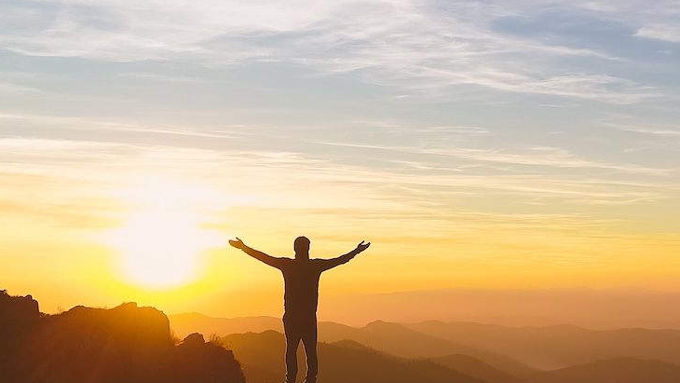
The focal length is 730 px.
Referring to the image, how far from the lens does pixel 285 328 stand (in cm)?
1650

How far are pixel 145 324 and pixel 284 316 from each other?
3279 mm

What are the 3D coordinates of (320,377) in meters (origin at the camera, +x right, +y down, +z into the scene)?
(-1.92, 18.83, 72.71)

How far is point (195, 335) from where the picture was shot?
17.3 m

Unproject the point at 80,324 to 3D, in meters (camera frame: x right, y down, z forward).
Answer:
(-5.94, 3.08, 16.74)

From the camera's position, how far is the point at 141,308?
1748cm

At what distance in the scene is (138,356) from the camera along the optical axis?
1647cm

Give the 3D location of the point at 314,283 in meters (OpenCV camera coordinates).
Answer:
(-0.60, 2.21, 17.23)

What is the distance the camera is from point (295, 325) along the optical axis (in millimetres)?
17287

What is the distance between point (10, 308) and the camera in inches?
682

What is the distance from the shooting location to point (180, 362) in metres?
16.8

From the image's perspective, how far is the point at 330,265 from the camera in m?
17.4

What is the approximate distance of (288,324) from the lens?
1740 cm
